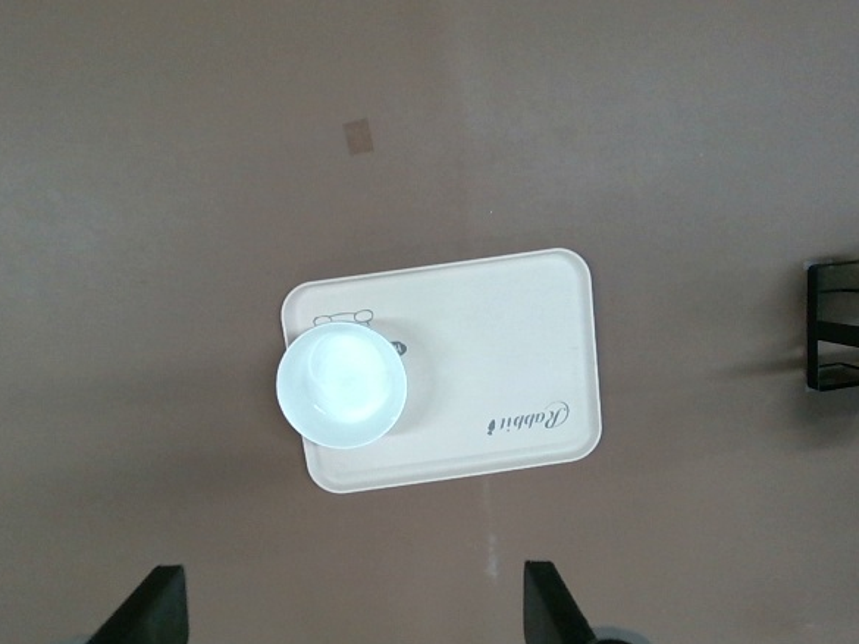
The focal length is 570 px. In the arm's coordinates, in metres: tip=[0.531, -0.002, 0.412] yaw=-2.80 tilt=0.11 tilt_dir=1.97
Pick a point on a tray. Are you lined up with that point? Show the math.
Tray: pixel (507, 338)
Where the gripper would land: (379, 345)
Error right in the picture ~ 0.127 m
Error up in the picture ~ -0.003 m
Picture right, in the arm's axes = (cos(yaw), sin(yaw)) = (cos(-2.80), sin(-2.80)) = (-0.942, -0.335)
Picture up, in the arm's axes = (-sin(yaw), cos(yaw)) = (0.335, -0.942)
Move = error right * picture right + error up * picture up = 0.127 * (-0.942, -0.335) + (-0.003) * (0.335, -0.942) = (-0.121, -0.040) m
Goal = tip + move = (0.531, -0.002) + (-0.121, -0.040) = (0.410, -0.042) m
Distance to move = sqrt((-0.121)**2 + (-0.040)**2) = 0.127 m
Lined up (within 0.02 m)? 0.127 >= 0.02, so no
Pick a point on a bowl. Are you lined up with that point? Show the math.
Bowl: pixel (342, 388)
Where the gripper would land: (379, 345)
Error right in the picture ~ -0.039 m
Error up in the picture ~ -0.046 m
Picture right, in the arm's axes = (cos(yaw), sin(yaw)) = (cos(-2.80), sin(-2.80)) = (-0.942, -0.335)
Picture up, in the arm's axes = (-sin(yaw), cos(yaw)) = (0.335, -0.942)
Move = error right * picture right + error up * picture up = -0.039 * (-0.942, -0.335) + (-0.046) * (0.335, -0.942) = (0.021, 0.056) m
Goal = tip + move = (0.531, -0.002) + (0.021, 0.056) = (0.552, 0.054) m
Distance to move = sqrt(0.021**2 + 0.056**2) = 0.060 m
Lined up (within 0.02 m)? 0.060 >= 0.02, so no
